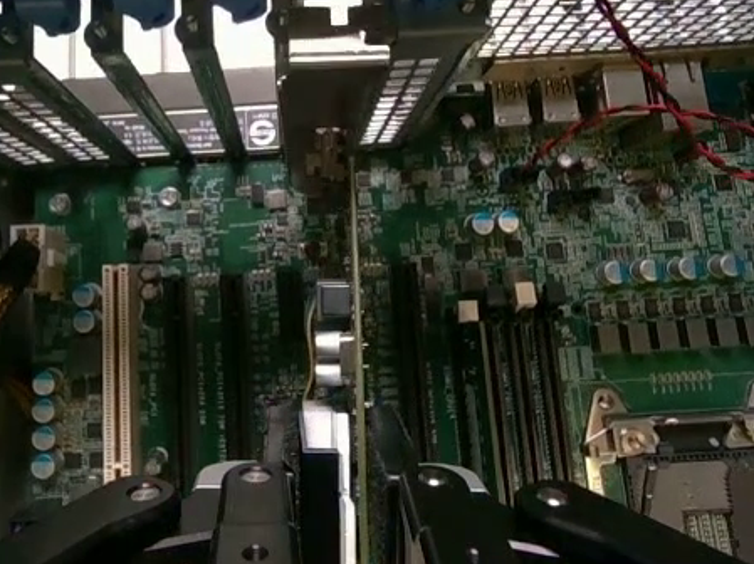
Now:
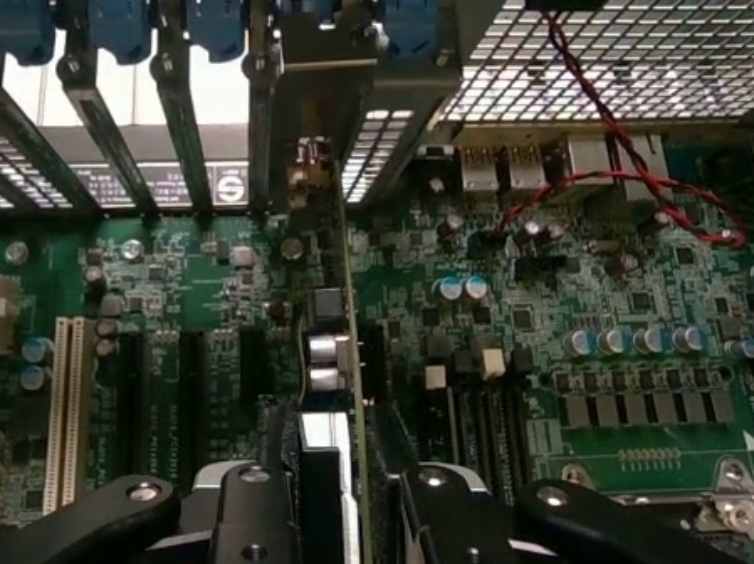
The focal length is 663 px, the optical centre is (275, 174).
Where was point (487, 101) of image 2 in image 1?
[518, 37]
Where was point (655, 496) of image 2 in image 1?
[685, 416]
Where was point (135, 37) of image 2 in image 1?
[157, 5]
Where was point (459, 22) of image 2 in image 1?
out of view
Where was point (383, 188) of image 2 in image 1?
[413, 129]
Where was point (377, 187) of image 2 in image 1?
[406, 129]
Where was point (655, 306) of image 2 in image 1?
[691, 234]
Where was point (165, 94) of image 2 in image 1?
[191, 55]
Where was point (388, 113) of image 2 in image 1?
[415, 61]
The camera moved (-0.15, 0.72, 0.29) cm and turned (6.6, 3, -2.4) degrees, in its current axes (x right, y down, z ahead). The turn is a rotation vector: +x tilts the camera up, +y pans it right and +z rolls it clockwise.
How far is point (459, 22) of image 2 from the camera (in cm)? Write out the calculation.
In image 1: out of view, so can't triangulate
Estimated depth ≈ 16.1 cm
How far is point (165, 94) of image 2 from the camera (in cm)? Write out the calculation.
In image 1: (191, 55)
Lens distortion: small
Corrected for the turn = (191, 55) rotated by (-6.6, -3, 2.4) degrees = (160, 128)
Shift in y = 128 − 94 = 34 px
Pixels from centre = 128 − 174 = -46 px
Depth = (focal length × move down − pixels from centre × move ahead) / shift = (663 × 0.72 − (-46) × 0.29) / 34 = (477.36 − (-13.34)) / 34 = 490.7 / 34 = 14.4 cm
